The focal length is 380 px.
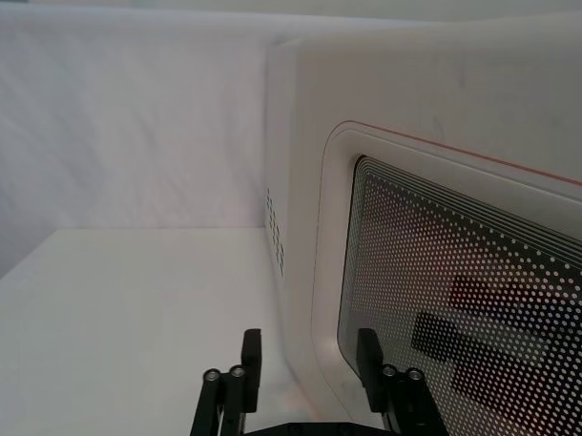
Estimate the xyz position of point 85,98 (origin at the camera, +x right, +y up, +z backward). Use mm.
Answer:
(-266, 155, -483)

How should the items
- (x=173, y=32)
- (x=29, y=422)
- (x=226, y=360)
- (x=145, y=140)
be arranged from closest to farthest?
(x=29, y=422) → (x=226, y=360) → (x=173, y=32) → (x=145, y=140)

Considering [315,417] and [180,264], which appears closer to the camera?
[315,417]

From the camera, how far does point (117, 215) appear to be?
55.8cm

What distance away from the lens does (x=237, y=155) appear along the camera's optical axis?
0.539 m

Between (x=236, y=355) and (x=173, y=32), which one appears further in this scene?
(x=173, y=32)

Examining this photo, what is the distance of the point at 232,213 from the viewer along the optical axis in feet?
1.900

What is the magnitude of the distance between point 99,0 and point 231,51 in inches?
9.22

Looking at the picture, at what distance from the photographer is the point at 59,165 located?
517 millimetres

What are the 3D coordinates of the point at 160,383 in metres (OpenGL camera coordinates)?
(-0.106, -0.135, -0.308)

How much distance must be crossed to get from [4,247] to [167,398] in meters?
0.432

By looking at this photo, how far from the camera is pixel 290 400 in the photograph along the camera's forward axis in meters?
0.295

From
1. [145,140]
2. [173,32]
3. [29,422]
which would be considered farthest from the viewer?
[145,140]

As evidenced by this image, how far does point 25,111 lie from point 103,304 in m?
0.286

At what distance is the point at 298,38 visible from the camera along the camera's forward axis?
1.580 ft

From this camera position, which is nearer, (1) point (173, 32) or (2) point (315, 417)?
(2) point (315, 417)

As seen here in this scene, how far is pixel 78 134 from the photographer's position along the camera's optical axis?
50.1cm

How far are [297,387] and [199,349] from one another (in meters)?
0.098

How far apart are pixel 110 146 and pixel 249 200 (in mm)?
207

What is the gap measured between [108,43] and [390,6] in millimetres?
423

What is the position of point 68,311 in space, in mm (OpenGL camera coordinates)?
(-226, -95, -381)

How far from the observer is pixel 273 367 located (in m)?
0.326

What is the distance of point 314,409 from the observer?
28.0cm
